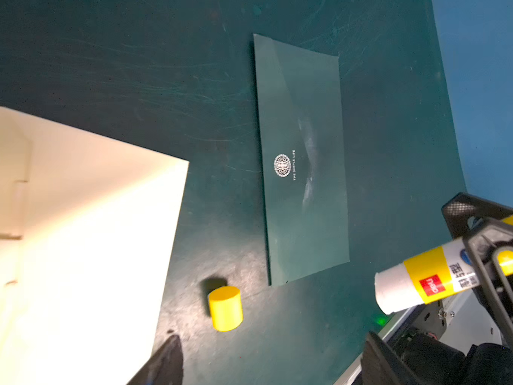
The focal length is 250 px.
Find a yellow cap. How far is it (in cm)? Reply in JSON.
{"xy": [225, 301], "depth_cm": 20.3}
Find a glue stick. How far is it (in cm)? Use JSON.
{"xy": [437, 274], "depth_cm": 15.0}
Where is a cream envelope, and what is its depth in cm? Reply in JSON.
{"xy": [42, 275], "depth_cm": 16.1}
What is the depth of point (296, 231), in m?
0.264
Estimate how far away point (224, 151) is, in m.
0.223
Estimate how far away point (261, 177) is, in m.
0.242
